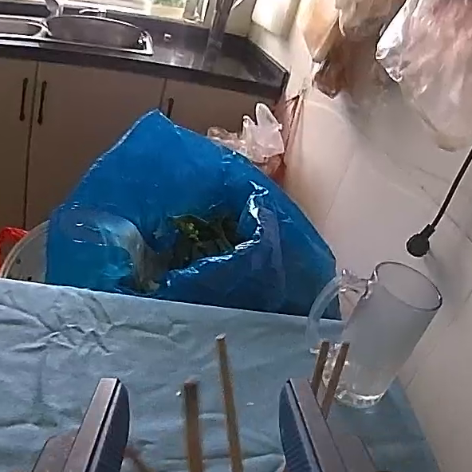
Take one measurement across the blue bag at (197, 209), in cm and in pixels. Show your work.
Actual size: about 39.5 cm
Endpoints: (71, 193), (312, 225)
Size in the image = sqrt((312 - 71)^2 + (225 - 193)^2) = 243 px
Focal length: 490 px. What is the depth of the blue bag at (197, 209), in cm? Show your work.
Distance from the camera = focal length * actual size / size in the image = 490 * 39.5 / 243 = 79.7 cm
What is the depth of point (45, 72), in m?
1.243
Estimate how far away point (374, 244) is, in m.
0.853
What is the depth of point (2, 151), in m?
1.351
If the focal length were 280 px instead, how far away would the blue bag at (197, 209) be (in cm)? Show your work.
Distance from the camera = focal length * actual size / size in the image = 280 * 39.5 / 243 = 45.5 cm
